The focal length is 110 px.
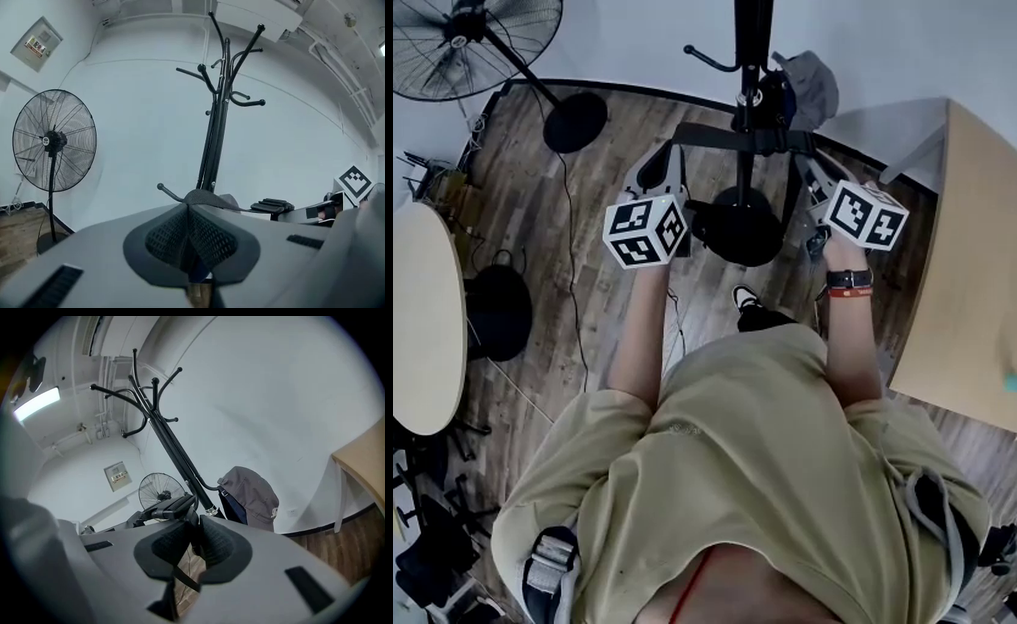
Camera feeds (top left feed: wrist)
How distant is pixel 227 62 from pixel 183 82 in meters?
0.787

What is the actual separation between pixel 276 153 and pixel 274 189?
13.71 inches

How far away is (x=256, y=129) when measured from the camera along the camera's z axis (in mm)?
977

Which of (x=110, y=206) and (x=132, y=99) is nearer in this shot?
(x=110, y=206)

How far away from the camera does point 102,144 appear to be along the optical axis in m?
0.893

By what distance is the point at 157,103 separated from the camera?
963mm

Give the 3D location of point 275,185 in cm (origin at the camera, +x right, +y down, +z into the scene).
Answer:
(79.5, 30.4, 91.6)

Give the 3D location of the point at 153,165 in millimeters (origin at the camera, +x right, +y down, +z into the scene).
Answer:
(-325, 97, 893)

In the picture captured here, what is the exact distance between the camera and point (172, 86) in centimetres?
99.3

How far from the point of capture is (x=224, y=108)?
326mm

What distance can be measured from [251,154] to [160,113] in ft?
2.978

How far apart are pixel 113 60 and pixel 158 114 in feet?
3.834

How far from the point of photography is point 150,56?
1.031 m

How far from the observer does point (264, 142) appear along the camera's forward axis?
96.6 centimetres

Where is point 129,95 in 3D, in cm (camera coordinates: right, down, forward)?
(-64.3, -60.4, 96.4)

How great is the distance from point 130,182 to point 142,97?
81.5 centimetres

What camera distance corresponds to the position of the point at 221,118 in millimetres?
326

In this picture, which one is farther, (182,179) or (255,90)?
(255,90)

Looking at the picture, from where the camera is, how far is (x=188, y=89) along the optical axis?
3.267 ft

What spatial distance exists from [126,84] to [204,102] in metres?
0.885

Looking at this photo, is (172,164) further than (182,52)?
No
